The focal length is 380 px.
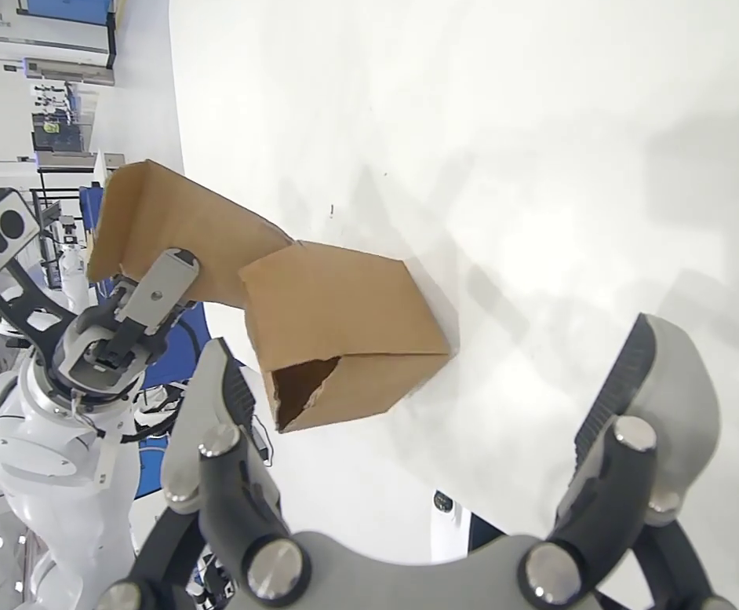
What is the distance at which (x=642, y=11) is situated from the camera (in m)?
0.13

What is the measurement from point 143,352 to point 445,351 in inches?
7.73

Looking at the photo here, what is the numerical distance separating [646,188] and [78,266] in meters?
2.39

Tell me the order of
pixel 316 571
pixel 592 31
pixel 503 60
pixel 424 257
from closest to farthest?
pixel 316 571
pixel 592 31
pixel 503 60
pixel 424 257

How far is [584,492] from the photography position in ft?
0.20

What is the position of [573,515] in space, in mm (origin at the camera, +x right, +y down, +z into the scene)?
(35, 36, 59)

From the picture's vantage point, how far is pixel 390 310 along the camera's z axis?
0.22 m

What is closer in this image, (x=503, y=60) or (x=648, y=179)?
(x=648, y=179)

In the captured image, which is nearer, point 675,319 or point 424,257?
point 675,319

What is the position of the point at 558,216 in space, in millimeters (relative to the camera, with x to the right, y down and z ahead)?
(91, -42, 169)

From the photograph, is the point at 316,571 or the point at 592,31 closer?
the point at 316,571

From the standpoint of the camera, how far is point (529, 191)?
0.590 ft

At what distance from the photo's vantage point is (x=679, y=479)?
63 mm

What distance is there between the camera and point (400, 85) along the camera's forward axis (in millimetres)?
242

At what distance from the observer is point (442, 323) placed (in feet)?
0.78

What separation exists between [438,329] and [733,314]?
144 millimetres

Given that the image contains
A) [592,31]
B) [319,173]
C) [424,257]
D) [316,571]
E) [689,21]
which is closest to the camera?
[316,571]

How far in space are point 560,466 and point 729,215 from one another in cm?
13.8

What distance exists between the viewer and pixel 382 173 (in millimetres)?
266

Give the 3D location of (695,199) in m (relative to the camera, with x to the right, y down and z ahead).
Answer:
(0.122, -0.040, 0.126)

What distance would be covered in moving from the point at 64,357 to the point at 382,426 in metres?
0.22

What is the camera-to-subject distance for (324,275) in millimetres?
216

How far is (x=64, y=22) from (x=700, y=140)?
667.8 cm
